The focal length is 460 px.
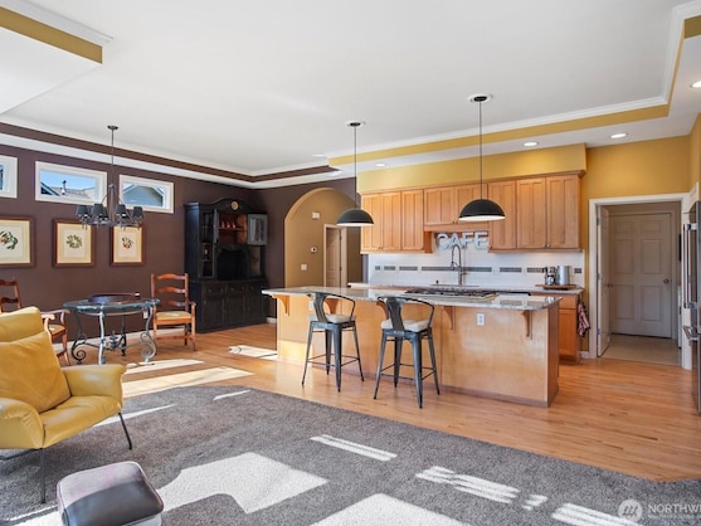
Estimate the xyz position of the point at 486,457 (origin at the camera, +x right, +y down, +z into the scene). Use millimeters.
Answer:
(864, 1240, 2992)

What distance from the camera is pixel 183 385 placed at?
4655mm

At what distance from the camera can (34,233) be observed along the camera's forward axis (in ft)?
19.3

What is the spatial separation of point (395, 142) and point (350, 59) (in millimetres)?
2752

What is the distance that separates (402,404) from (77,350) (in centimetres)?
449

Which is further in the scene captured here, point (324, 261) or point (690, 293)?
point (324, 261)

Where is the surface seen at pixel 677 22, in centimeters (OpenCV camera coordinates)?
(211, -156, 307)

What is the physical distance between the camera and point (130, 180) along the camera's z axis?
7.04 metres

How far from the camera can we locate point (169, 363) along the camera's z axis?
18.6ft

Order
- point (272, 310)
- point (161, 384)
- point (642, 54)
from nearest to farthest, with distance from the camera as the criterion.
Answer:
point (642, 54) → point (161, 384) → point (272, 310)

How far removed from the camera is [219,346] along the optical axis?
6672mm

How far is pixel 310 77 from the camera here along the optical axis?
401 cm

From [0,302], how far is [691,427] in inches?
266

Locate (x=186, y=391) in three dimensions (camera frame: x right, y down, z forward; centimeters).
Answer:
(-159, 125, 442)

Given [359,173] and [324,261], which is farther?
[324,261]

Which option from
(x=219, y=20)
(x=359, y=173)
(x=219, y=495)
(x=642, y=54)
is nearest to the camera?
(x=219, y=495)

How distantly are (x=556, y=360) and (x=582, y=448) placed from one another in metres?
1.42

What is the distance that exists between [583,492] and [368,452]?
1246mm

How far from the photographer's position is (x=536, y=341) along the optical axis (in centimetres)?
410

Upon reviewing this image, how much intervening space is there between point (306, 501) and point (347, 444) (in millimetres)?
767

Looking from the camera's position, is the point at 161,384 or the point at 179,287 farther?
the point at 179,287

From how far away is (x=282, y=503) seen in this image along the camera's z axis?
2413 millimetres

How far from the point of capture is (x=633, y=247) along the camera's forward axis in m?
7.80
